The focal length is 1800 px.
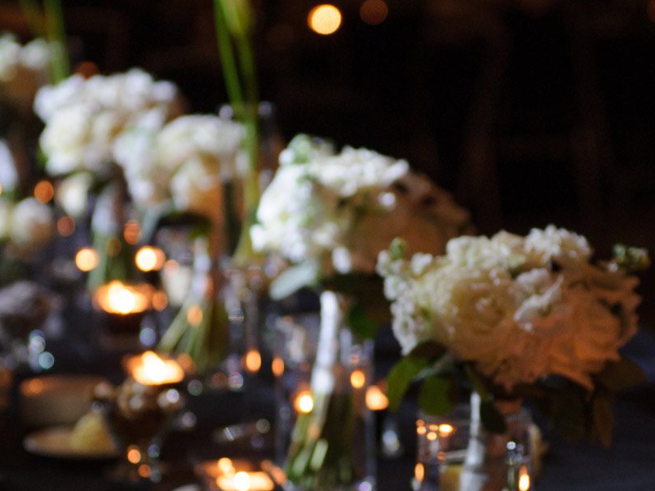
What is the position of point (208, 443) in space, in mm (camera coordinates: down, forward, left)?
(236, 2148, 142)

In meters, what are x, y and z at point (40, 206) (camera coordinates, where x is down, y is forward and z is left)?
(-0.07, 3.48, 0.54)

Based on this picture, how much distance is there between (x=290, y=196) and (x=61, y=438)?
61 cm

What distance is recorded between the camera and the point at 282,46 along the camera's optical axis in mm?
9851

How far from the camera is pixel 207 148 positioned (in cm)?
278

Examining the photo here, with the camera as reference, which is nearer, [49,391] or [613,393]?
[613,393]

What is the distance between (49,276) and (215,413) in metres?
0.86

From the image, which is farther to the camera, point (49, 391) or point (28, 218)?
point (28, 218)

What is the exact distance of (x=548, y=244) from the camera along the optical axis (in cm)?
166

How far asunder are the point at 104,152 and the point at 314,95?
553 centimetres

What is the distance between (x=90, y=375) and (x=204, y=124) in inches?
17.7

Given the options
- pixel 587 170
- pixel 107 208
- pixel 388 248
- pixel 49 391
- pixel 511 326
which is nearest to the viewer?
pixel 511 326

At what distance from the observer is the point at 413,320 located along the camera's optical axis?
65.7 inches

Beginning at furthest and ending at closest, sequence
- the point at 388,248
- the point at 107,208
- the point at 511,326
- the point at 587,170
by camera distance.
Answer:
the point at 587,170
the point at 107,208
the point at 388,248
the point at 511,326

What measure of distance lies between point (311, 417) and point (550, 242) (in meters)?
0.67

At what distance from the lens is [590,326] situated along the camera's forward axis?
1.63 m

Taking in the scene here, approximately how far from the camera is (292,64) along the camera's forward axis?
967 centimetres

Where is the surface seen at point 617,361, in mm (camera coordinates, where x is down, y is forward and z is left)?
(109, 1677, -273)

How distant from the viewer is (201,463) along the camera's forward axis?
2.07 meters

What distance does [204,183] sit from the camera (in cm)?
275

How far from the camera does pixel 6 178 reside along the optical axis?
3801 millimetres

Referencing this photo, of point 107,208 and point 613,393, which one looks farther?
point 107,208

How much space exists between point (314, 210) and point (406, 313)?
429mm
